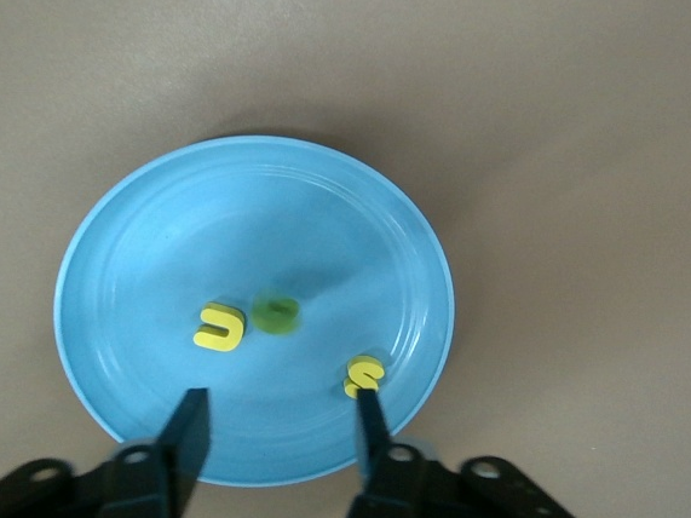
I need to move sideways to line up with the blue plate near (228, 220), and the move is 0.031 m left.
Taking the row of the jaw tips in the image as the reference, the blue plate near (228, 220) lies above it.
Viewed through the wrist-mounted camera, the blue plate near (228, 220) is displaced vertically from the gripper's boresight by 0.063 m up.
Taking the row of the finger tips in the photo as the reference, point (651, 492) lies below it.
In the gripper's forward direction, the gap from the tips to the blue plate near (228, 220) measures 0.074 m.
